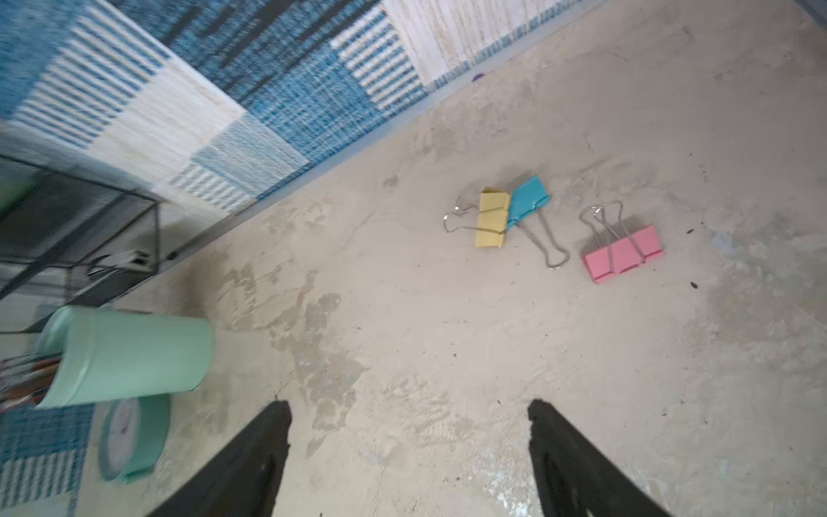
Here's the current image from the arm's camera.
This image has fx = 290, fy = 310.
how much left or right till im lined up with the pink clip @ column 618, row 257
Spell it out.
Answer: Right sixteen centimetres
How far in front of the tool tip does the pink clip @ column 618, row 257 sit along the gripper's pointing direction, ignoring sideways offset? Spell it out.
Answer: Fourteen centimetres
